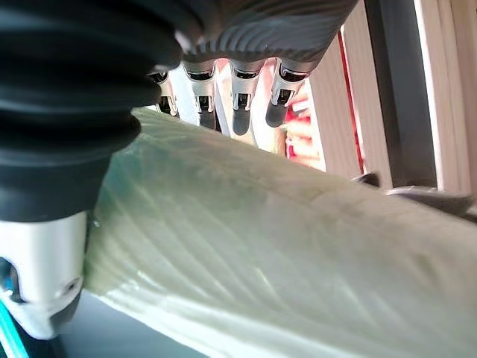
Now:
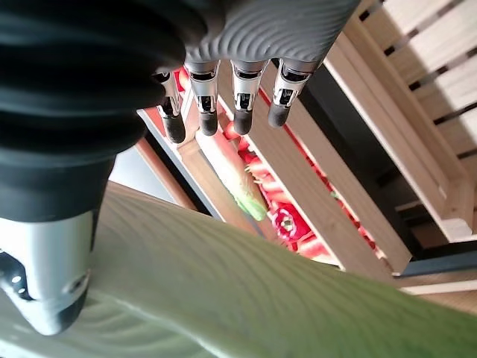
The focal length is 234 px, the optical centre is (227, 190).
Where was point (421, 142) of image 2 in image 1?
[470, 159]
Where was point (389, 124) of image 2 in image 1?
[451, 128]
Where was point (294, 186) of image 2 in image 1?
[332, 153]
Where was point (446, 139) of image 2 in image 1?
out of view
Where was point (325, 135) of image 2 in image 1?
[384, 115]
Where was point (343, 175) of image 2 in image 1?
[382, 162]
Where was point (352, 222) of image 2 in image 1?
hidden
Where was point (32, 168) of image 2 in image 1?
on the gripper
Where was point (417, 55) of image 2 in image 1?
out of view
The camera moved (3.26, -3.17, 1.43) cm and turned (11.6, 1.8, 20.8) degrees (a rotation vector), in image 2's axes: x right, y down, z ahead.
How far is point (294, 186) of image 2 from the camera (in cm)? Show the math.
Match in image 1: (332, 153)
Lens distortion: small
Without the rotation = (332, 153) rotated by (-11.6, -1.8, -20.8) degrees = (310, 168)
Disparity in y = 168 - 186 = -18 px
Pixels from centre = 168 - 190 = -22 px
Depth = (focal length * move down - pixels from centre * move ahead) / disparity = (234 * (-3.17) - (-22) * 1.43) / (-18) = (-741.78 - (-31.46)) / (-18) = -710.32 / (-18) = 39.5 cm
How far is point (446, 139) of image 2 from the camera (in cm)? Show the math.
Match in image 1: out of view, so can't triangulate
Depth by eye: about 45.5 cm
